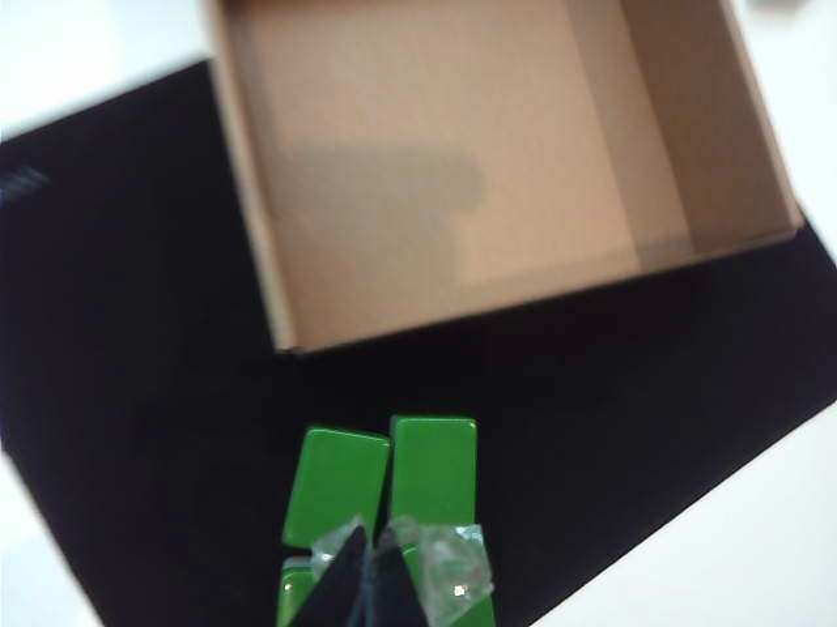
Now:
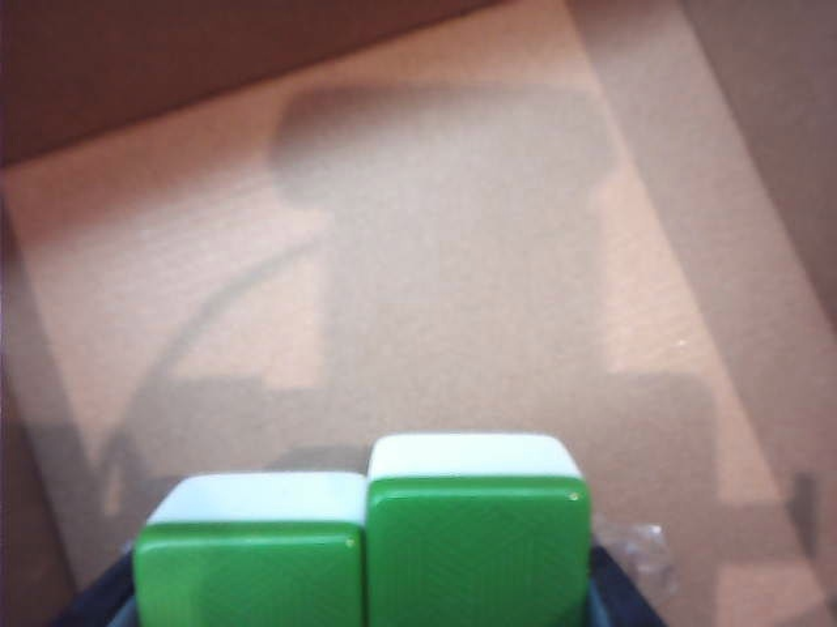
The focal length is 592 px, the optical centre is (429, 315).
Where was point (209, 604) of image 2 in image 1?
moved
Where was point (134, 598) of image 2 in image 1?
on the gripper
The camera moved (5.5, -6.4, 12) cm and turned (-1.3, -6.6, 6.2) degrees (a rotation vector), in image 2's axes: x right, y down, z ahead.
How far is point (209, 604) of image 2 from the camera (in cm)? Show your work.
In image 1: it moved, so can't triangulate
Depth by eye ≈ 8.1 cm
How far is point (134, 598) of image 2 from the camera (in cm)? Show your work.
In image 1: it moves with the camera, so can't triangulate
Depth by eye ≈ 7.9 cm
